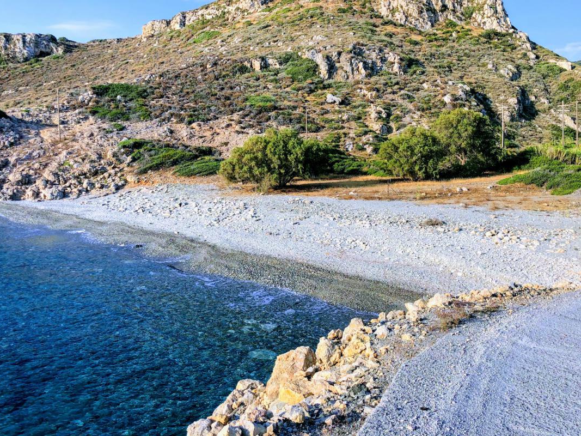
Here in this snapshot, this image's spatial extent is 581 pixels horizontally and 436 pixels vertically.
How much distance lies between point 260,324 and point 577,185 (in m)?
19.5

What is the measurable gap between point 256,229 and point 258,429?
500 inches

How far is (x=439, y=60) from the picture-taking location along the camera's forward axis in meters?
57.1

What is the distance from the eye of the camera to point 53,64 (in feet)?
227

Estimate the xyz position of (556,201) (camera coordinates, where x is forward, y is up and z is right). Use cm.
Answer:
(1856, 73, 1201)

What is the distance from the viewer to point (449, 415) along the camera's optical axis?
4206 mm

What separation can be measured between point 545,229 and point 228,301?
36.3 feet

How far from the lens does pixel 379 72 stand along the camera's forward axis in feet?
178

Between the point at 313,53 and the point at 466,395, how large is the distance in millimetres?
56697

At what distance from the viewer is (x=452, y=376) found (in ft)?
16.3

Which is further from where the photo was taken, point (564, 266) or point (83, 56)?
point (83, 56)

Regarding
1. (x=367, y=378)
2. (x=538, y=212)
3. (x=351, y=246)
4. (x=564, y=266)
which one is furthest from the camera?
(x=538, y=212)

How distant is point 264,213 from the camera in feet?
62.2

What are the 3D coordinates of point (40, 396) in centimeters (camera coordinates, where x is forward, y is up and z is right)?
(669, -290, -407)

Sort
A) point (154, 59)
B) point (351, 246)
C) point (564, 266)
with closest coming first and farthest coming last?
point (564, 266) → point (351, 246) → point (154, 59)

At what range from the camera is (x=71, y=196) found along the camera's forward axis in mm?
27366

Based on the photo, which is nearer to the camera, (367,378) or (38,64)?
(367,378)

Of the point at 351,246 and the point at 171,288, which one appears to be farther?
the point at 351,246

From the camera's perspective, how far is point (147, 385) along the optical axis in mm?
6978

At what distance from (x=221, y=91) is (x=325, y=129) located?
1596cm

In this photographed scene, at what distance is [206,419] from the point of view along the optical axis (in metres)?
4.91

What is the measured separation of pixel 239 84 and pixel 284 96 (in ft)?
23.0

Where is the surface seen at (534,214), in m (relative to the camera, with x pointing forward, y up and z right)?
(16.32, 0.14, 9.72)
